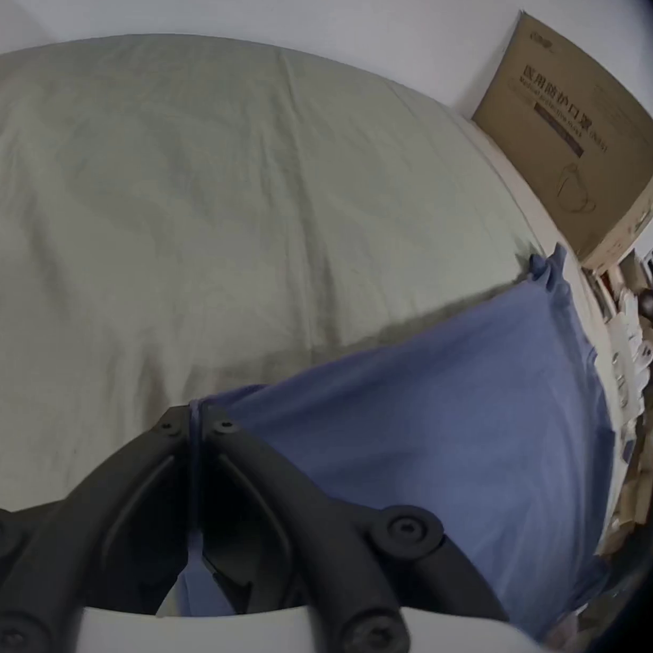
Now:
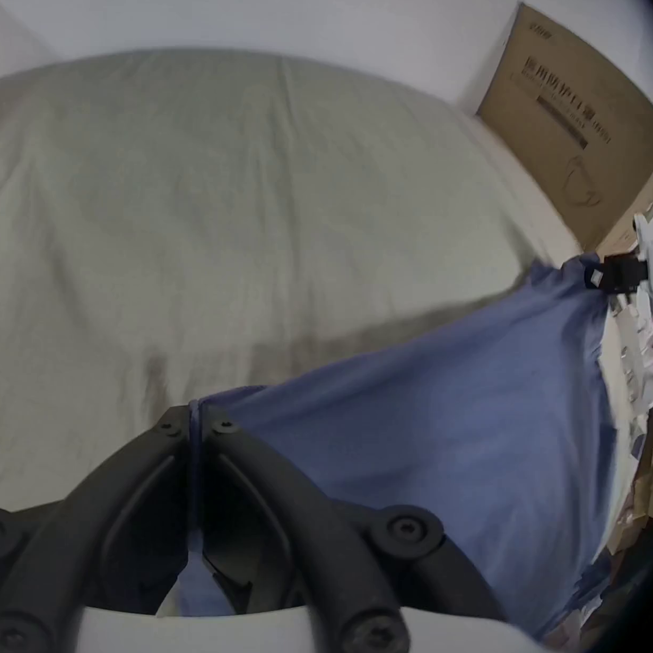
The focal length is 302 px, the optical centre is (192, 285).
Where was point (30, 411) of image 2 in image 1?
out of view
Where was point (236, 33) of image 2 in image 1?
[236, 24]
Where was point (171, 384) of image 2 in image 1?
[168, 377]
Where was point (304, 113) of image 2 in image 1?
[306, 102]
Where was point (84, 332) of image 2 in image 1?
[64, 312]
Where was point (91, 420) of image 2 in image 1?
[70, 419]
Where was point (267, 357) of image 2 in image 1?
[279, 346]
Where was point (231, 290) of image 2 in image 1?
[237, 270]
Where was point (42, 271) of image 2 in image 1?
[19, 244]
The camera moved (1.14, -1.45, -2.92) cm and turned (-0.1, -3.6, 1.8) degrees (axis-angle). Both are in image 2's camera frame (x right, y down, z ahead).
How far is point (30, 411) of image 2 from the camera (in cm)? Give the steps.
Same point in image 1: out of view, so can't triangulate
Estimated depth ≈ 16.5 cm
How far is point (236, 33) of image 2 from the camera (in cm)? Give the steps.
Same point in image 1: (236, 24)
Lens distortion: too large to triangulate
Estimated depth ≈ 52.6 cm
